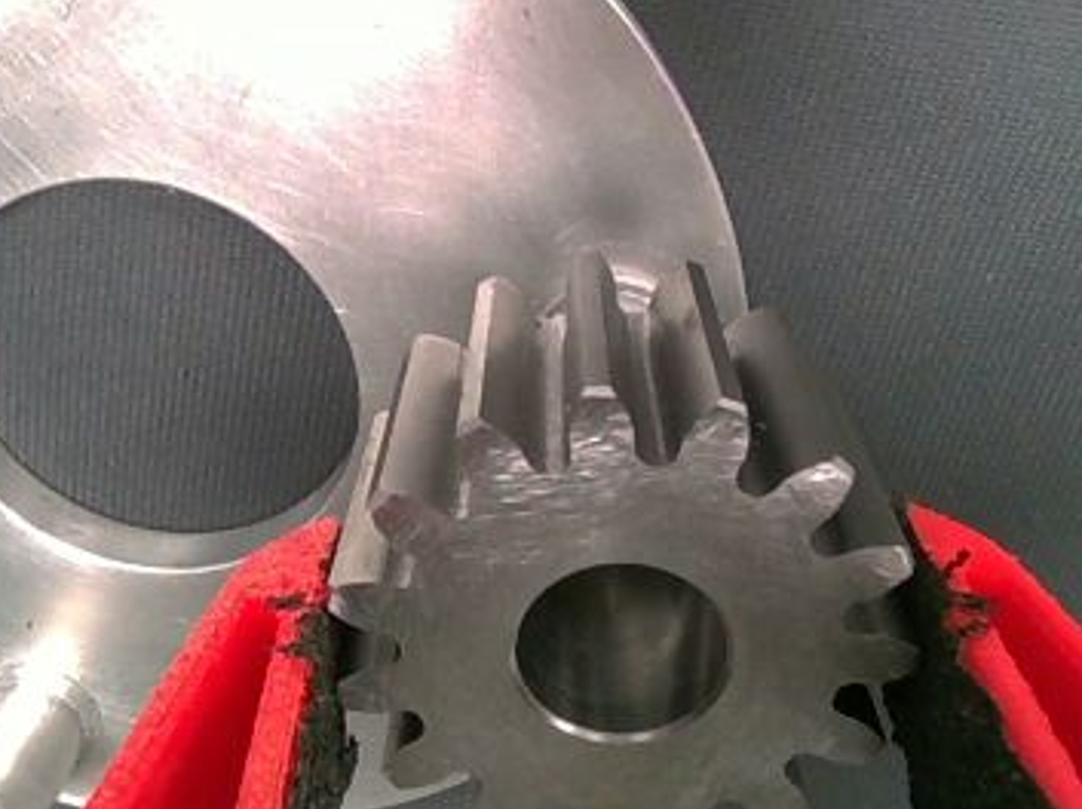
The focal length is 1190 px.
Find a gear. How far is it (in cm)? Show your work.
Pixel: (602, 458)
Endpoints: (334, 568), (904, 551)
Apparent size = sqrt((904 - 334)^2 + (568 - 551)^2) = 570 px
True size: about 3.9 cm
Depth = focal length * true size / apparent size = 1190 * 3.9 / 570 = 8.1 cm
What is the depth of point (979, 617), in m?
0.077
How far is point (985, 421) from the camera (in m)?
0.139
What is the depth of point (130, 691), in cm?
15.2
